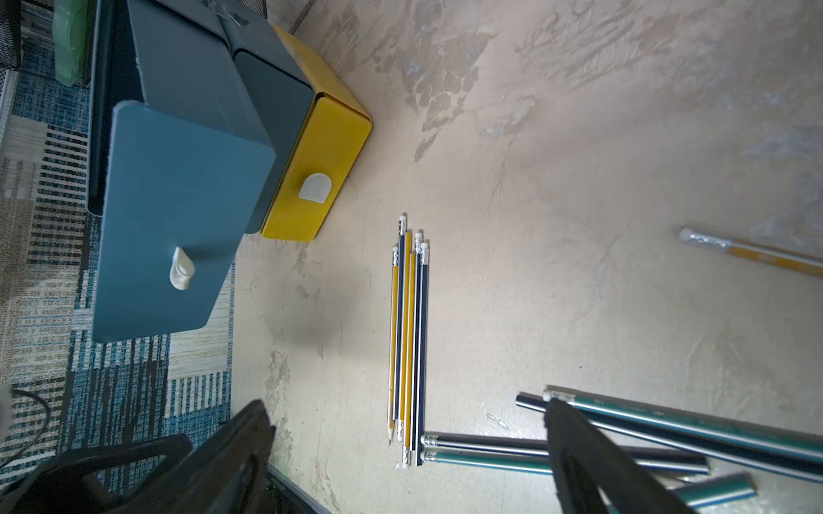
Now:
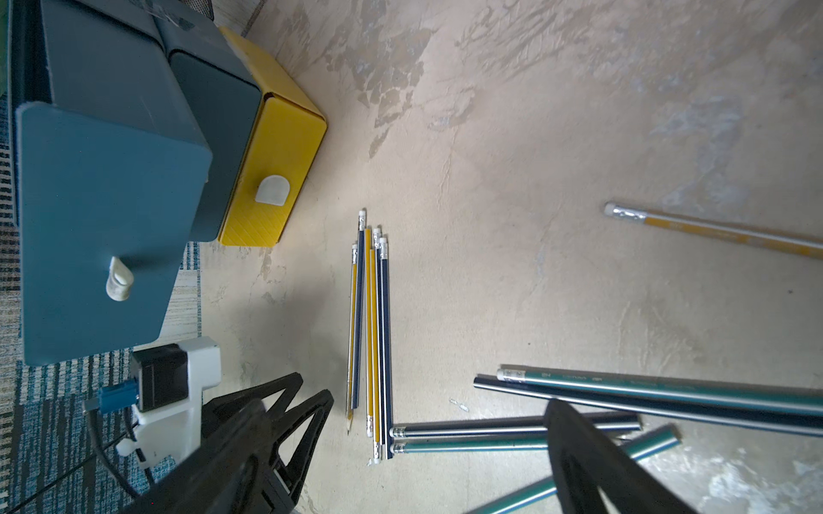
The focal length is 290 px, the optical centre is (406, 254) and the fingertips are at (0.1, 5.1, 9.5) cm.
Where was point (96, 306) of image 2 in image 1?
[159, 293]
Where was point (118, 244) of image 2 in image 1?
[182, 235]
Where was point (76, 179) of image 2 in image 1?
[154, 174]
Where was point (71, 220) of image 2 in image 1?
[146, 212]
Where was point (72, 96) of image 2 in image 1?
[160, 95]
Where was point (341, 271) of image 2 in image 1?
[378, 273]
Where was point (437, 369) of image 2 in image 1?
[476, 381]
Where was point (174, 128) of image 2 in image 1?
[244, 128]
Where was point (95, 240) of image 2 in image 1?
[164, 231]
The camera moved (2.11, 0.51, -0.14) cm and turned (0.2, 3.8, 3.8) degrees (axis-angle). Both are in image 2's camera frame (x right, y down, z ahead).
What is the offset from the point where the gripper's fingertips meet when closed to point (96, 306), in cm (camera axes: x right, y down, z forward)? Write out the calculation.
In image 1: (159, 293)
Lens distortion: small
Without the rotation = (159, 293) rotated by (-0.2, -3.8, -3.8) degrees = (127, 314)
Disparity in x = 127 - 96 = 31 px
Pixels from centre = 127 - 406 = -279 px
Depth = (focal length · move right - pixels from centre · move ahead) / disparity = (290 · 2.11 - (-279) · (-0.14)) / 31 = (611.9 - 39.06) / 31 = 572.84 / 31 = 18.5 cm
Right of the camera ≈ -19.9 cm
Down from the camera ≈ 3.1 cm
Offset = (right, down, depth) - fingertips = (-19.9, 3.1, 18.5) - (0.1, 5.1, 9.5) = (-20.0, -2.0, 9.0) cm
Would closing now pinch that exact spot? no
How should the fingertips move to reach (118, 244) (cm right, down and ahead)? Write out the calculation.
In image 1: (182, 235)
Lens distortion: small
Without the rotation = (182, 235) rotated by (-0.2, -3.8, -3.8) degrees = (149, 251)
Disparity in x = 149 - 118 = 31 px
Pixels from centre = 149 - 406 = -257 px
Depth = (focal length · move right - pixels from centre · move ahead) / disparity = (290 · 2.11 - (-257) · (-0.14)) / 31 = (611.9 - 35.98) / 31 = 575.92 / 31 = 18.6 cm
Right of the camera = (x - centre x) · depth / focal length = (118 - 406) · 18.6 / 290 = -18.5 cm
Down from the camera = (y - centre y) · depth / focal length = (244 - 254) · 18.6 / 290 = -0.6 cm
Offset = (right, down, depth) - fingertips = (-18.5, -0.6, 18.6) - (0.1, 5.1, 9.5) = (-18.6, -5.7, 9.1) cm
Would closing now pinch that exact spot? no
